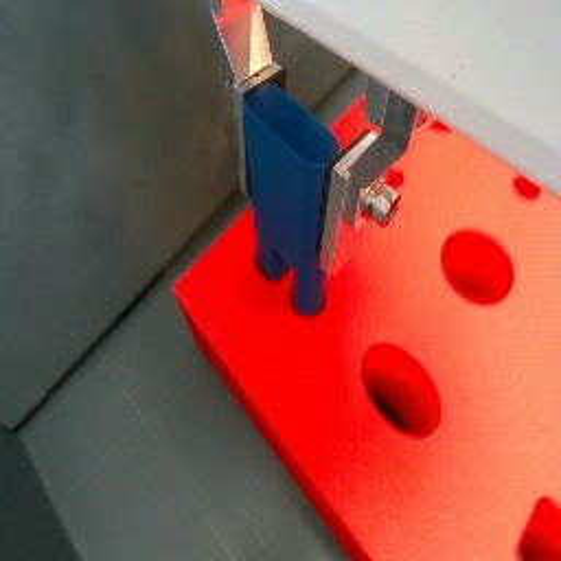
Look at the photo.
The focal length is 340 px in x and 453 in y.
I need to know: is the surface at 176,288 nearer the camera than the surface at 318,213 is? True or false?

false

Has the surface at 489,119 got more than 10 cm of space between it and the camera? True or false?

false

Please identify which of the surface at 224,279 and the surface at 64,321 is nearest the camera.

the surface at 224,279

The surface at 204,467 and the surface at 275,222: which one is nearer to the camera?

That would be the surface at 275,222.

